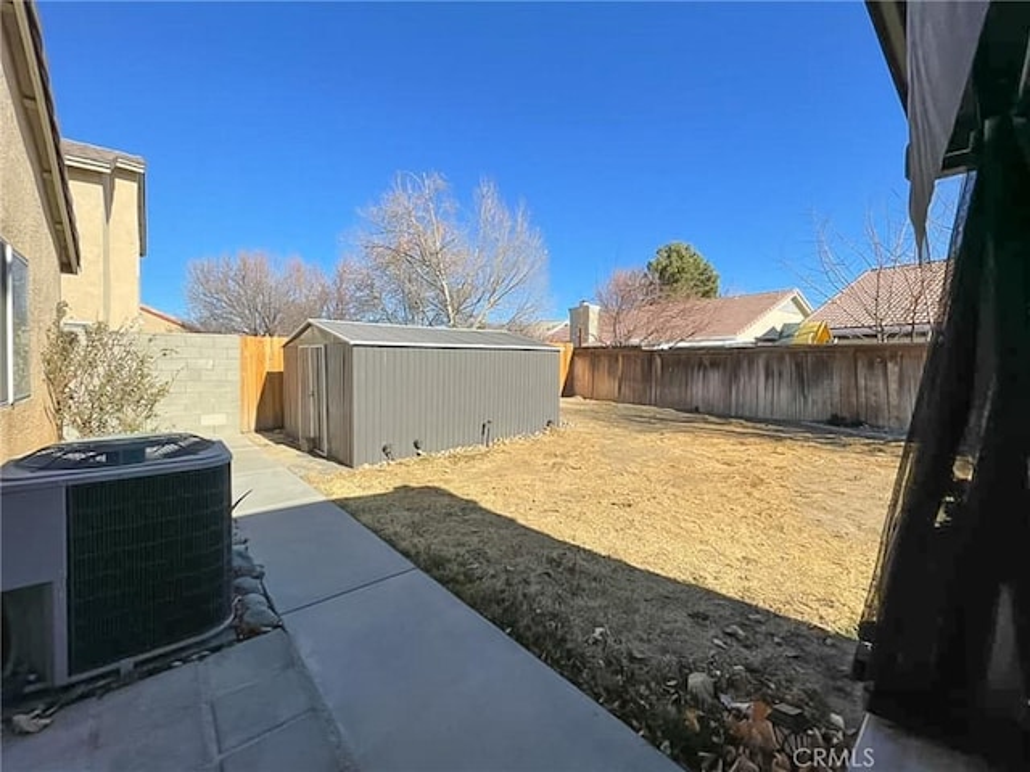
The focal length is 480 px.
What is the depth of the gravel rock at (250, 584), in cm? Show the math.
Edge pixels: (233, 586), (262, 585)
Real size: about 19.4 cm
Size in pixels = sqrt((262 - 233)^2 + (586 - 585)^2) = 29 px
Distance from the camera = focal length * real size / size in pixels = 480 * 19.4 / 29 = 321.1 cm
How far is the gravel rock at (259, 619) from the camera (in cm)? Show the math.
Edge pixels: (239, 622), (279, 621)
Real size: about 23.7 cm
Size in pixels = sqrt((279 - 239)^2 + (622 - 621)^2) = 40 px
Distance from the camera = focal length * real size / size in pixels = 480 * 23.7 / 40 = 284.4 cm
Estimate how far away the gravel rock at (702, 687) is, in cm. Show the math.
Edge pixels: (700, 671), (700, 704)
Real size: about 15.4 cm
Size in pixels = 704 - 671 = 33 px
Distance from the camera = focal length * real size / size in pixels = 480 * 15.4 / 33 = 224.0 cm
